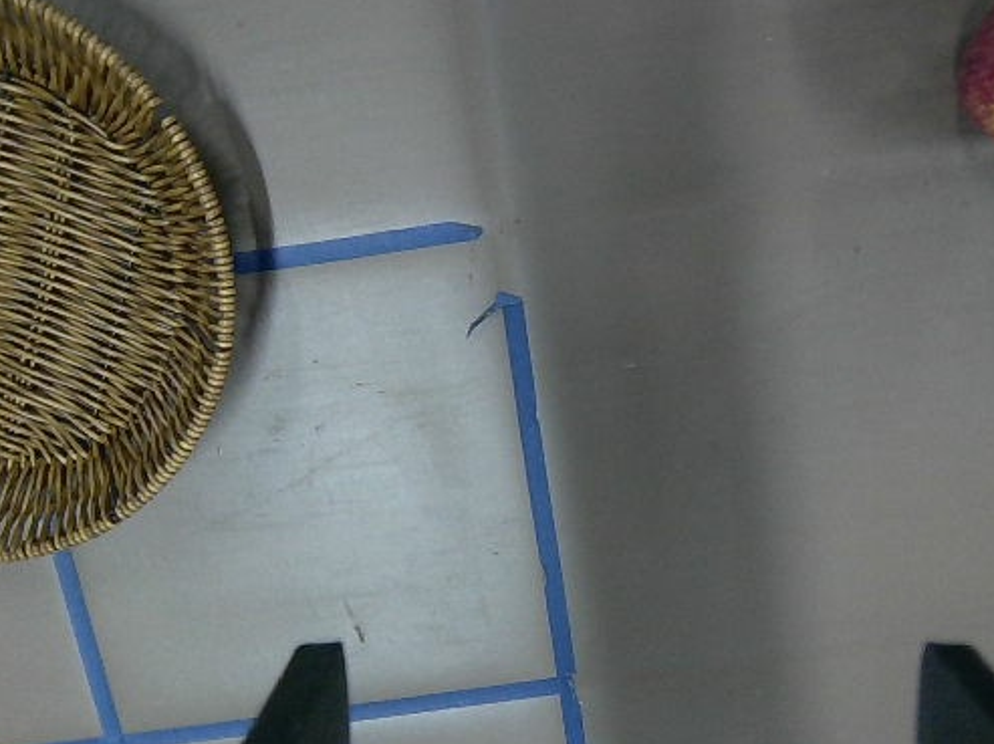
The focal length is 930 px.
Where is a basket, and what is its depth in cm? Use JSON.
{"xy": [61, 273], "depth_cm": 41.2}
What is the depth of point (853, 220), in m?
0.422
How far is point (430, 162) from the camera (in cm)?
41.1
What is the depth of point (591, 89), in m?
0.406
